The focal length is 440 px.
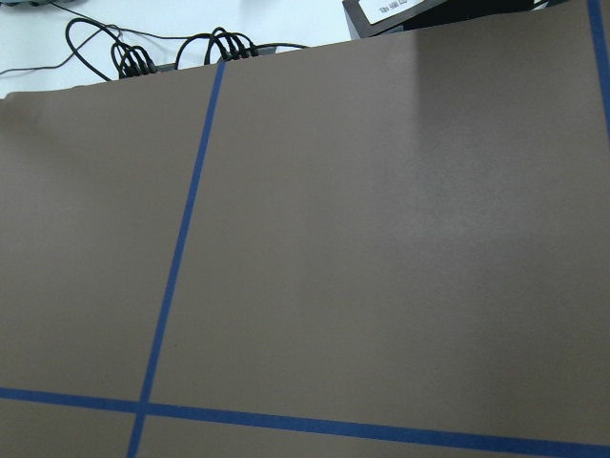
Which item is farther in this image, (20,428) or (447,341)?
(20,428)

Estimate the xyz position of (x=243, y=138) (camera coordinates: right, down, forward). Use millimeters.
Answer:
(-69, -98, 488)

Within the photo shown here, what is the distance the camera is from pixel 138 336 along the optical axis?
1.407ft

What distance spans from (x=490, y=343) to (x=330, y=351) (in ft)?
0.413

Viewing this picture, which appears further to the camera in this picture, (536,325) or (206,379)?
(206,379)

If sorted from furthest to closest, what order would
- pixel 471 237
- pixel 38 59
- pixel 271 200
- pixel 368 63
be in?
pixel 38 59 → pixel 368 63 → pixel 271 200 → pixel 471 237

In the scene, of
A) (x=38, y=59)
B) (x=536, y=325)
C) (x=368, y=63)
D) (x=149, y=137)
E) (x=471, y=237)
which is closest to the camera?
(x=536, y=325)

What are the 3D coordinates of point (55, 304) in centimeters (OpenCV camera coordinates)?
(-27.0, 8.4, 47.4)

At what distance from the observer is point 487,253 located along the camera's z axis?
0.362 meters

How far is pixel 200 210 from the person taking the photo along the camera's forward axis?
466 millimetres

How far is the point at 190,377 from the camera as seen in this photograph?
1.299ft

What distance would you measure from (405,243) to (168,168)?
0.284 metres

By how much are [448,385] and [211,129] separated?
0.364 meters

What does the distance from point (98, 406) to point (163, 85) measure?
15.02 inches

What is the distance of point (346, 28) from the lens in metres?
0.648

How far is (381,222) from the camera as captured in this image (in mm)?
401

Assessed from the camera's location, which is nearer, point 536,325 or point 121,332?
point 536,325

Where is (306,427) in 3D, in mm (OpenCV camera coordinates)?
(1, 160, 350)

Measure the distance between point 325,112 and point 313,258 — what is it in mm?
164

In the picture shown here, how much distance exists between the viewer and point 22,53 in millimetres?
900

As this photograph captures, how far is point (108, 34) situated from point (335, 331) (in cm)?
76.4

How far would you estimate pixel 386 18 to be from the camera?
1.807ft

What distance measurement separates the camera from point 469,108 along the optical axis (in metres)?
0.420
